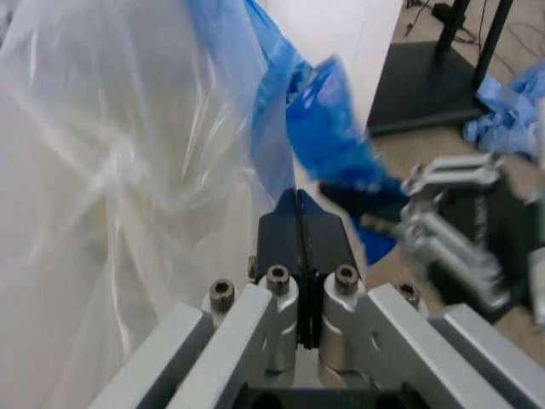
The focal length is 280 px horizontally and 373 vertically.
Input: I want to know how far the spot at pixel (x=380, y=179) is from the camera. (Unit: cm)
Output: 20.1 cm
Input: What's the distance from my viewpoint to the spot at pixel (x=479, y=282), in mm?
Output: 164 mm
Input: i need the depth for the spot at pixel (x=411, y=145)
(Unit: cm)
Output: 102.9 cm
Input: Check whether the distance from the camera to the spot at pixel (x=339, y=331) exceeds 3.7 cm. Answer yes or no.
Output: Yes
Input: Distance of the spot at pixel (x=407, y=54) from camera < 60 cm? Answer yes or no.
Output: No
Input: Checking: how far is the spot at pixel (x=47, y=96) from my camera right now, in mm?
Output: 230 mm
